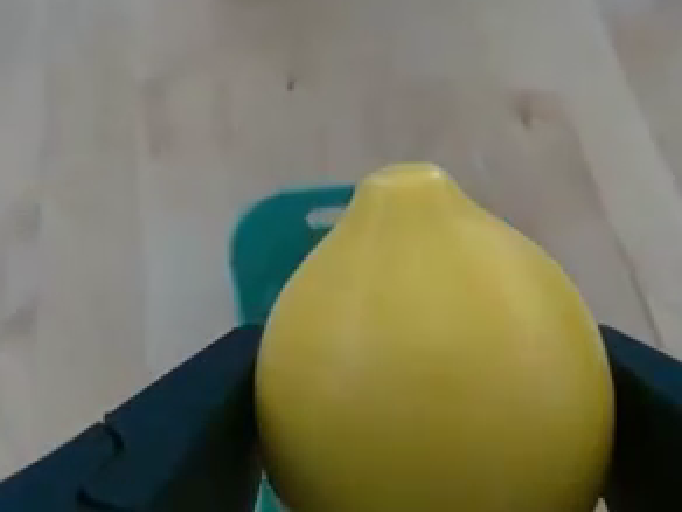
the spot at x=550, y=405-the spot at x=143, y=232 closer to camera: the spot at x=550, y=405
farther target (the spot at x=493, y=223, the spot at x=519, y=146): the spot at x=519, y=146
the spot at x=141, y=471 z distance from camera: 6.6 cm
sensor-to-spot at x=127, y=307 distance: 33.9 cm
